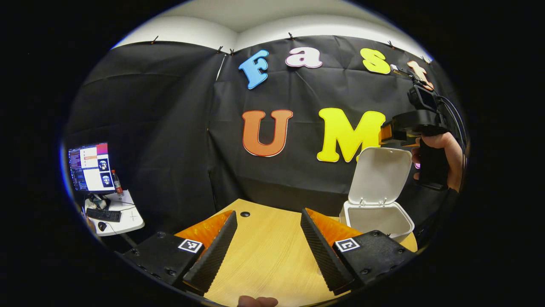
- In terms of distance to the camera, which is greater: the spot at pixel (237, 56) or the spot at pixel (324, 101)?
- The spot at pixel (237, 56) lies farther out.
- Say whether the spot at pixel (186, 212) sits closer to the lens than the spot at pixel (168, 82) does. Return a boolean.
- false
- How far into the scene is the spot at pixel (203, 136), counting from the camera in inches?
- Estimated at 30.5 inches.
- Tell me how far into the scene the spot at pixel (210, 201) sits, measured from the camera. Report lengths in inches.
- Depth: 33.1 inches.
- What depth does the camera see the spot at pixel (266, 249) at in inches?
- 15.9 inches from the camera.
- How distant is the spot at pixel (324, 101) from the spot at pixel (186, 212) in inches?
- It's about 42.2 inches.
